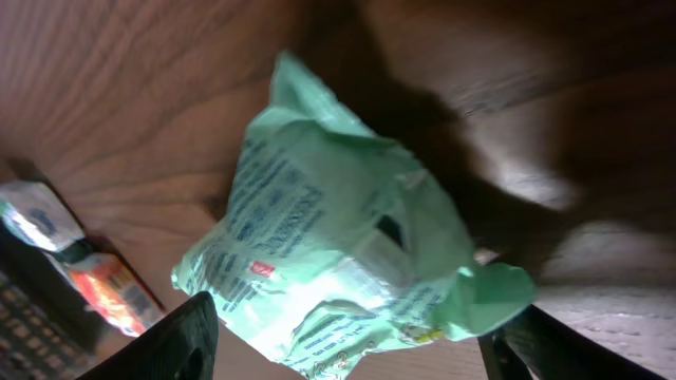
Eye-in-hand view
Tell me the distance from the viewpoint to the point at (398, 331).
7 centimetres.
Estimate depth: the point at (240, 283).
8 centimetres.
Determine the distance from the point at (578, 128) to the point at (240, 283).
8 centimetres.
